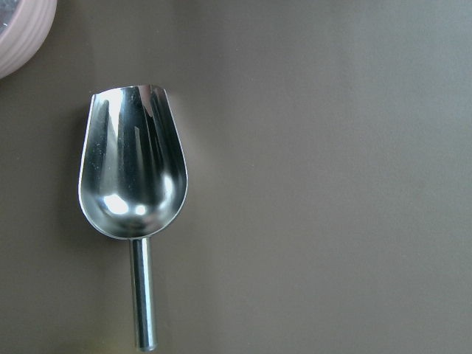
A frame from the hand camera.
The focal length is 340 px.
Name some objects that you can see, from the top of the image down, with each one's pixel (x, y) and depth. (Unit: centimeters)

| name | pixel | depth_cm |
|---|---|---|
| pink plastic container | [23, 33] | 25.9 |
| stainless steel scoop | [133, 181] | 31.4 |

